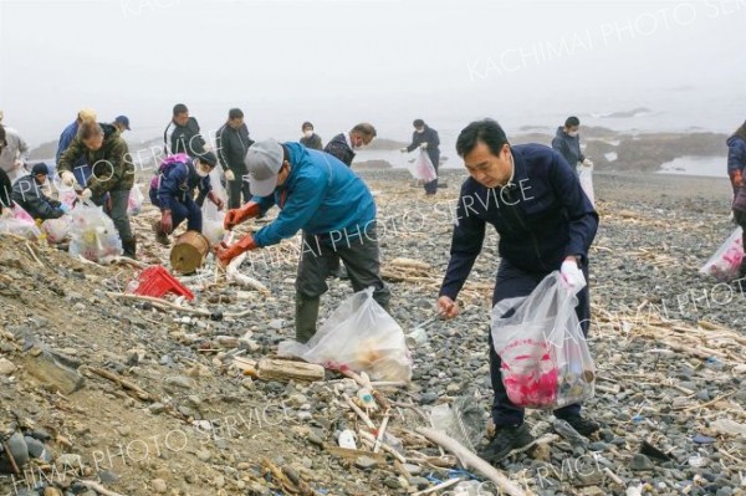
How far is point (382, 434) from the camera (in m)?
4.11
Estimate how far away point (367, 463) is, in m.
3.76
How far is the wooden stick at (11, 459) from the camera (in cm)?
267.8
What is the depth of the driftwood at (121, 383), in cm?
380.9
